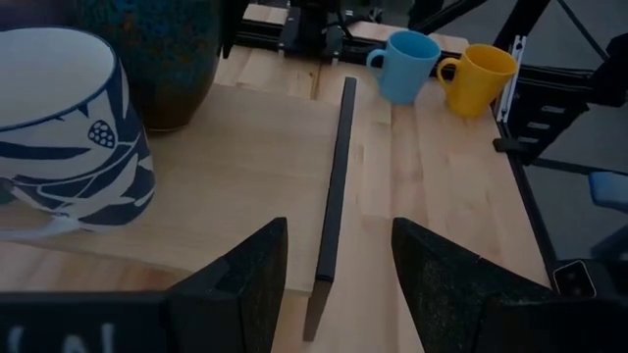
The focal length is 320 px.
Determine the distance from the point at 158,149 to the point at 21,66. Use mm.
Straight line: 117 millimetres.
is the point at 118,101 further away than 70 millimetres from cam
yes
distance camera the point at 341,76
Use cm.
61.4 centimetres from the camera.
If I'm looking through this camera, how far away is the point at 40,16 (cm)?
Approximately 19.2 centimetres.
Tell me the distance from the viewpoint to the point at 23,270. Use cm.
Approximately 33.6 centimetres.
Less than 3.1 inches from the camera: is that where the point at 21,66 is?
no
